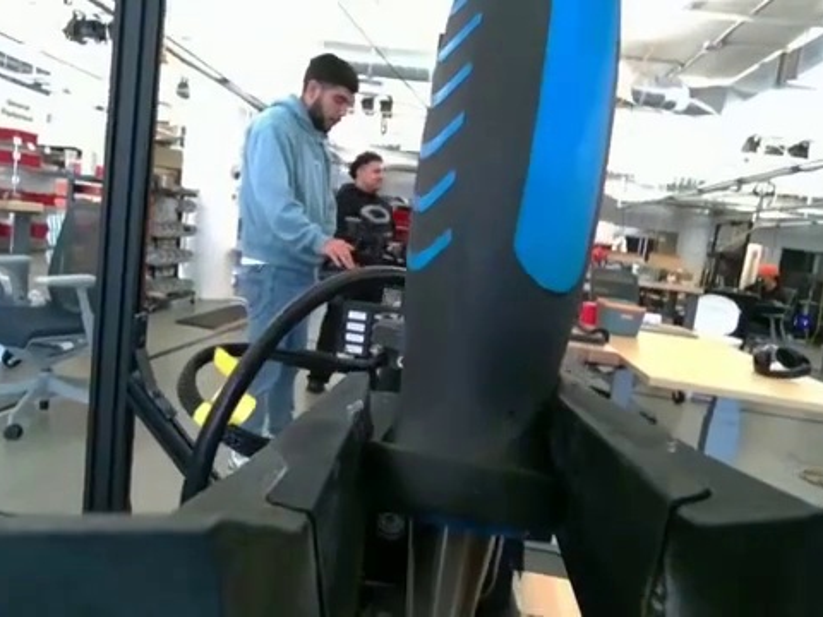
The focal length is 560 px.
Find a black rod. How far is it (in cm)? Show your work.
Location: (112, 357)
Edge pixels: (101, 254), (142, 257)
Size in pixels = √((142 − 101)² + (257 − 254)²) = 41 px
Physical size ≈ 4.1 cm
Depth = focal length × physical size / size in pixels = 560 × 4.1 / 41 = 56.0 cm
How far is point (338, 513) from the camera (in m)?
0.08
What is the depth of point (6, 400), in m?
3.06
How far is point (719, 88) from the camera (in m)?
5.04
